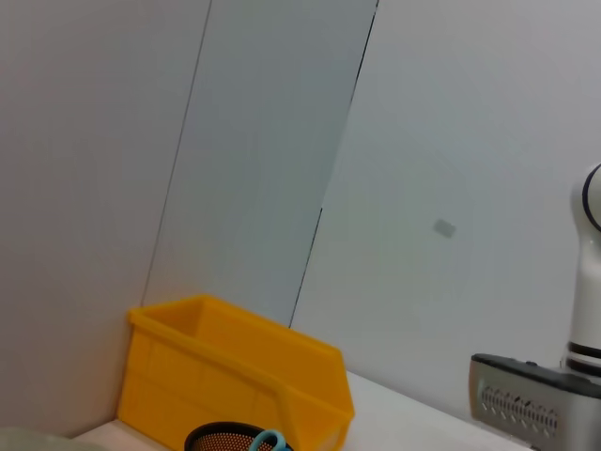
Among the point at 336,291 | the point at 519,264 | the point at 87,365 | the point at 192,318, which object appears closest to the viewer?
the point at 87,365

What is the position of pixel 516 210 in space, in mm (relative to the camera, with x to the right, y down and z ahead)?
(322, -26, 836)

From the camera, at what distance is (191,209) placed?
0.61 m

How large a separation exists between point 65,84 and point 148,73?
0.09m

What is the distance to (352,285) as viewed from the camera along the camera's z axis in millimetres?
928

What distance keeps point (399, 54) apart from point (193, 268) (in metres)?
0.48

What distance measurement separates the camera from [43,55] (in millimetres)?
403

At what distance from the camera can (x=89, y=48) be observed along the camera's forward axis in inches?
17.20

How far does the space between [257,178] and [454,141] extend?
32.6cm

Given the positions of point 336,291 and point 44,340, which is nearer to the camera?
point 44,340

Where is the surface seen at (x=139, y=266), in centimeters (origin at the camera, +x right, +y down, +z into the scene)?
(-15.1, 3.7, 56.2)

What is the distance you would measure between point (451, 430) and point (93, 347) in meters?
0.52

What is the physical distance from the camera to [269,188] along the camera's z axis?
756 millimetres

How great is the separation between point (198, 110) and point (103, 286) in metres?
0.20

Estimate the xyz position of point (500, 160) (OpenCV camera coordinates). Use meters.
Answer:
(0.302, -0.100, 0.842)

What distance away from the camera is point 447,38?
0.86m

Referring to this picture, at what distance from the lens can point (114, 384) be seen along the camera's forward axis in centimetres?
58.0

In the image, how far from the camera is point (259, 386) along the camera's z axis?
0.51m

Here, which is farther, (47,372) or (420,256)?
(420,256)

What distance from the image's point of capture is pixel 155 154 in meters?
0.54

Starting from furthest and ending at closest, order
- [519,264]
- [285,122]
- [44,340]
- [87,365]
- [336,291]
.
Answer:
1. [336,291]
2. [519,264]
3. [285,122]
4. [87,365]
5. [44,340]

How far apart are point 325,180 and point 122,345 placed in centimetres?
45.7

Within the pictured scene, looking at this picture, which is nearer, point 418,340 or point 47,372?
point 47,372
